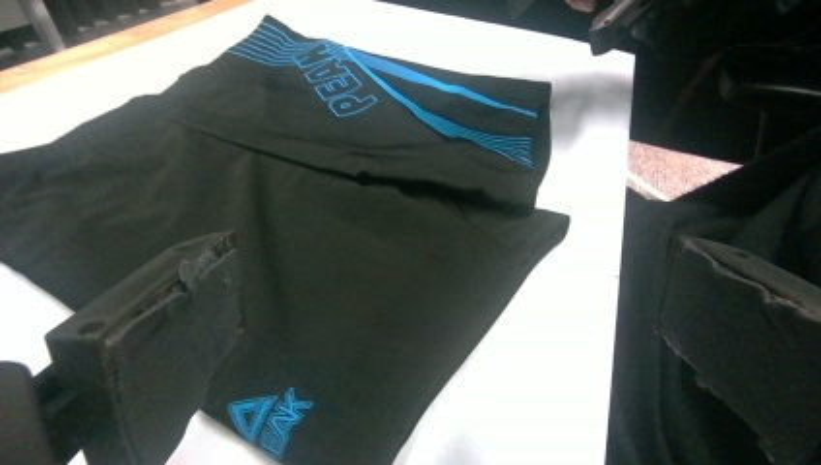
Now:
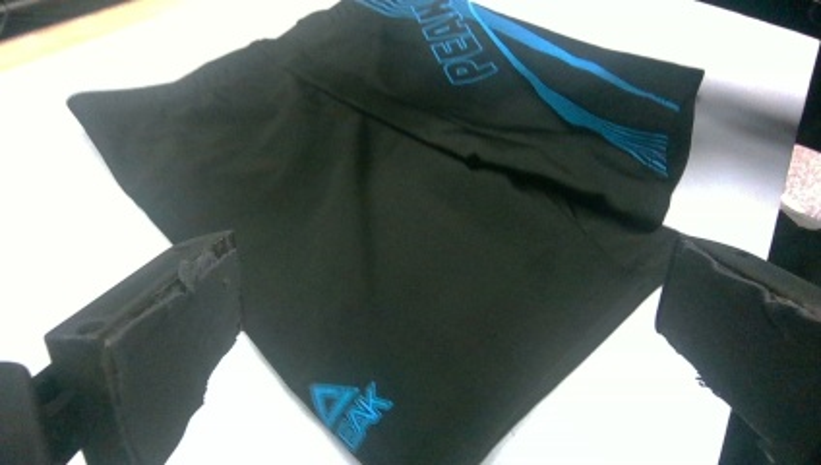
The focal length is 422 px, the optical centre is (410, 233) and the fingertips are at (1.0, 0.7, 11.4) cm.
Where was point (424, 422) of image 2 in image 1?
[346, 413]
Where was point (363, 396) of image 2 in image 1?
[282, 401]
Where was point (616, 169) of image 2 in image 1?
[490, 168]
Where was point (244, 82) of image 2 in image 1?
[127, 137]
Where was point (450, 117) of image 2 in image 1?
[338, 144]
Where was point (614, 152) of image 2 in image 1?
[487, 154]
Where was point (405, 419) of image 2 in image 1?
[326, 414]
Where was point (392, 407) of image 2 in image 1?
[312, 406]
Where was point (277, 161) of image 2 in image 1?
[171, 206]
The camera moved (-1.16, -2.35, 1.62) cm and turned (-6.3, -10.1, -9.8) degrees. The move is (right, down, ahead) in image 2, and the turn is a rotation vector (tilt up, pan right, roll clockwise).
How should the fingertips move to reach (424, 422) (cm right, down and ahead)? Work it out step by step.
Match in image 1: (346, 413)
Lens distortion: small
With the camera's turn undone = (346, 413) rotated by (6.3, 10.1, 9.8) degrees = (397, 352)
Shift in y = 352 − 422 = -70 px
Pixels from centre = 352 − 233 = 119 px
Depth = (focal length × move down − pixels from centre × move ahead) / shift = (422 × (-2.35) − 119 × 1.62) / (-70) = (-991.7 − 192.78) / (-70) = -1184.48 / (-70) = 16.9 cm
Right of the camera = (x − centre x) × depth / focal length = (424 − 410) × 16.9 / 422 = 0.6 cm
Down from the camera = (y − centre y) × depth / focal length = (422 − 233) × 16.9 / 422 = 7.6 cm
From the fingertips = (right, down, depth) − fingertips = (0.6, 7.6, 16.9) − (1.0, 0.7, 11.4) = (-0.4, 6.9, 5.5) cm
Between the fingers? no
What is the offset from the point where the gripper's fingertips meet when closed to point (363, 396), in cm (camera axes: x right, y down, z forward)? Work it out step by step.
Match in image 1: (282, 401)
Lens distortion: small
With the camera's turn undone = (282, 401) rotated by (6.3, 10.1, 9.8) degrees = (342, 328)
Shift in y = 328 − 396 = -68 px
Pixels from centre = 328 − 233 = 95 px
Depth = (focal length × move down − pixels from centre × move ahead) / shift = (422 × (-2.35) − 95 × 1.62) / (-68) = (-991.7 − 153.9) / (-68) = -1145.6 / (-68) = 16.8 cm
Right of the camera = (x − centre x) × depth / focal length = (363 − 410) × 16.8 / 422 = -1.9 cm
Down from the camera = (y − centre y) × depth / focal length = (396 − 233) × 16.8 / 422 = 6.5 cm
From the fingertips = (right, down, depth) − fingertips = (-1.9, 6.5, 16.8) − (1.0, 0.7, 11.4) = (-2.9, 5.8, 5.4) cm
Between the fingers? no
